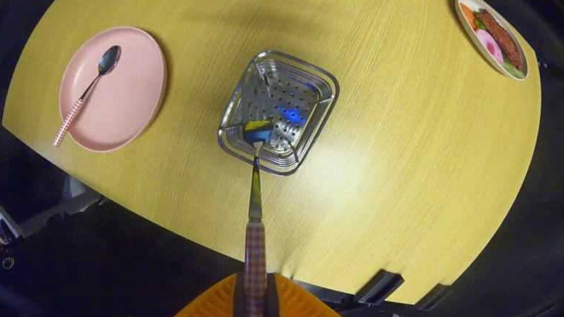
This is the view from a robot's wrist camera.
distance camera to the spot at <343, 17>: 0.261 m
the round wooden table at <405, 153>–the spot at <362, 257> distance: 0.179 m
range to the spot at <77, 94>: 0.270 m
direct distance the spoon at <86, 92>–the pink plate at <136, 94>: 0.103 m
